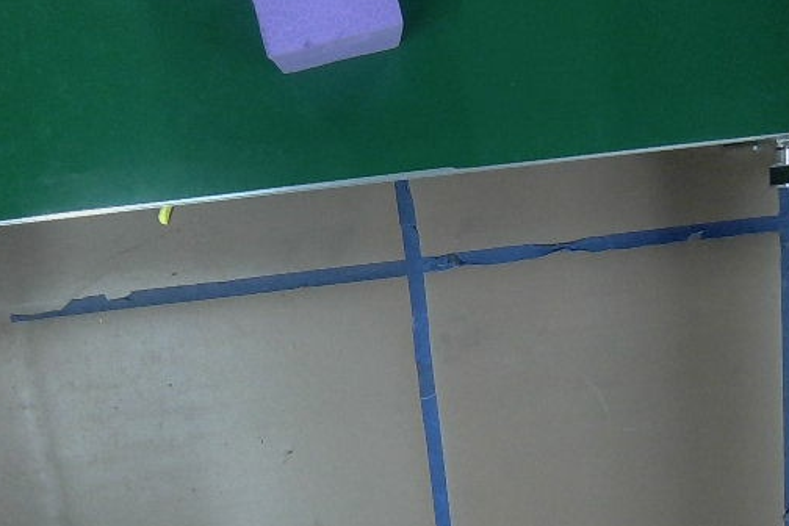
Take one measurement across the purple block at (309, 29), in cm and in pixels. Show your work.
Physical span ≈ 6.6 cm
Edges: (260, 29), (401, 29)
Span in the image = 401 − 260 = 141 px
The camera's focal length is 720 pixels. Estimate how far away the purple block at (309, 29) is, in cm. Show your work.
Depth = focal length × physical span ÷ span in the image = 720 × 6.6 ÷ 141 = 33.7 cm
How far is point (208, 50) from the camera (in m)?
0.360
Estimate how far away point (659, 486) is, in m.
0.503
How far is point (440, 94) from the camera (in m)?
0.369
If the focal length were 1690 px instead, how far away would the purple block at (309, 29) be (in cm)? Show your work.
Depth = focal length × physical span ÷ span in the image = 1690 × 6.6 ÷ 141 = 79.1 cm
